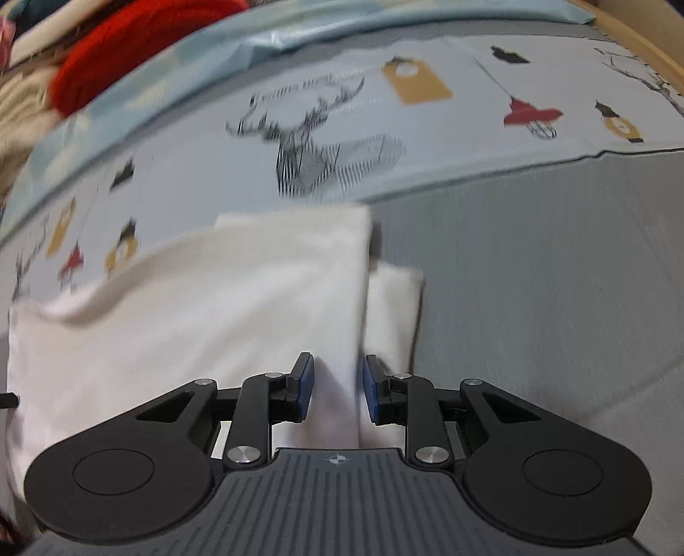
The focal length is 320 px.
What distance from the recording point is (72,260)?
345 mm

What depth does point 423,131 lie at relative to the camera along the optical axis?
0.27 meters

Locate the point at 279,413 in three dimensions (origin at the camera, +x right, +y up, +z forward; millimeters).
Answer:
(-18, -39, 93)

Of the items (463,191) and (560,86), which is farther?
(560,86)

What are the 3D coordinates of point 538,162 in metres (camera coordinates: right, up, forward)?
(0.174, 0.109, 0.224)

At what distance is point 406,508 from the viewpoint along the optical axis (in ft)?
0.14

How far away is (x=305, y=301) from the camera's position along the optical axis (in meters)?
0.18

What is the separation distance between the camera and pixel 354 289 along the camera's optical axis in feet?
0.56

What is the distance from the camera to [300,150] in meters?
0.30

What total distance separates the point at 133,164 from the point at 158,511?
52.9 centimetres

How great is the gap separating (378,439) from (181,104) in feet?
1.97

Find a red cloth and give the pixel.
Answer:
(128, 46)

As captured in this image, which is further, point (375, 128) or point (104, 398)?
point (375, 128)

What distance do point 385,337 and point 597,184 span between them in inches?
9.20

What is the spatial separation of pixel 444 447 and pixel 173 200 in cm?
36.2

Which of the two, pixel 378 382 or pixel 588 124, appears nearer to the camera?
pixel 378 382

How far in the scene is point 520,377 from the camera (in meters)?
0.16

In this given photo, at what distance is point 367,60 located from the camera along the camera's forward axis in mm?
362
